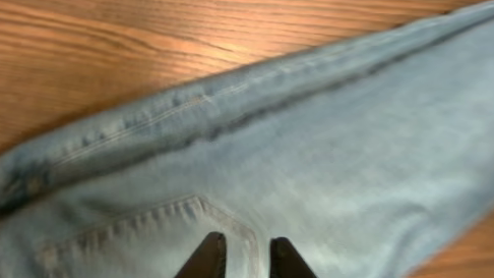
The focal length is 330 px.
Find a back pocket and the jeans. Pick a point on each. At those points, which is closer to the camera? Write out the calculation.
Back pocket: pixel (112, 264), depth ≈ 26.8 cm
Jeans: pixel (349, 147), depth ≈ 30.9 cm
Compare the depths: 26.8 < 30.9
Closer to the camera: back pocket
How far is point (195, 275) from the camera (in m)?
0.068
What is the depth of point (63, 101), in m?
0.248
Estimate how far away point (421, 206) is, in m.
0.340
